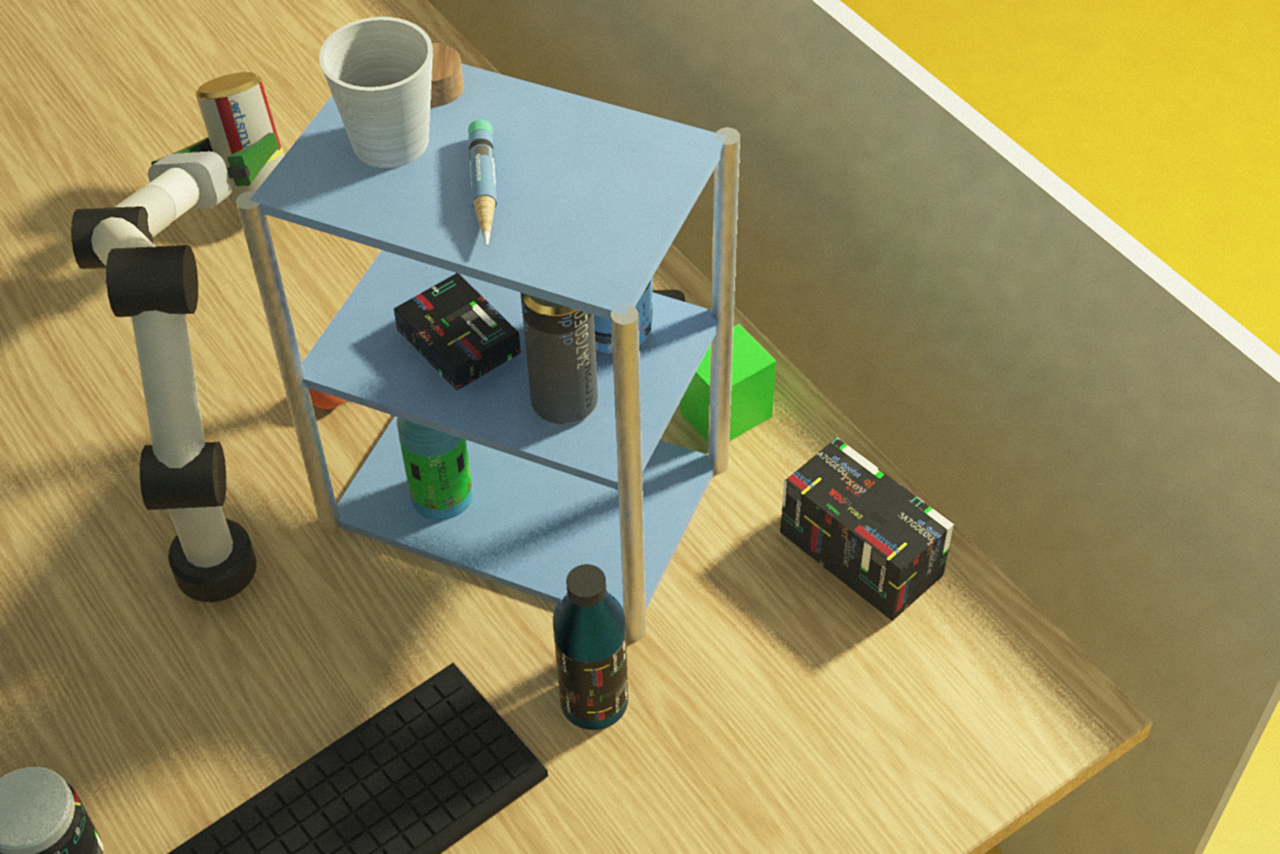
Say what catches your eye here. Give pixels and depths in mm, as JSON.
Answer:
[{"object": "cup", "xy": [385, 111], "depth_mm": 1285}, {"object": "bottle", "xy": [435, 470], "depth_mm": 1561}]

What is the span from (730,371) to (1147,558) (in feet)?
1.478

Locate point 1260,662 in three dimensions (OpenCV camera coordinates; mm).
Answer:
(549, 208, 1622)

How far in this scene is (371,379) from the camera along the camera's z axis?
1.465m

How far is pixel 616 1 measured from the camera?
6.796 feet

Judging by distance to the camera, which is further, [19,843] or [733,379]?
[733,379]

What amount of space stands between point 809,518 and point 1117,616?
1.338 feet

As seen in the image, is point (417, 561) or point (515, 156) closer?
point (515, 156)

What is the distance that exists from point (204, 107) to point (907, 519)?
0.795 metres

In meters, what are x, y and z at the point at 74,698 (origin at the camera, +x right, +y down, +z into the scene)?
(-0.469, 0.225, 1.520)

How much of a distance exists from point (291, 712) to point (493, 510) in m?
0.252

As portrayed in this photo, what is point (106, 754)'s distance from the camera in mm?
1487

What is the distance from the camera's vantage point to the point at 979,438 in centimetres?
184.9

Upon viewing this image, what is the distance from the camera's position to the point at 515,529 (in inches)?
63.33

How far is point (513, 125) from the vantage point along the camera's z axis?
1364 millimetres

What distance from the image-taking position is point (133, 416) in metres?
1.710

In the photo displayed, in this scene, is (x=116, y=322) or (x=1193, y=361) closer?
(x=1193, y=361)

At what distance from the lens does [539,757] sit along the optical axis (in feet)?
4.851
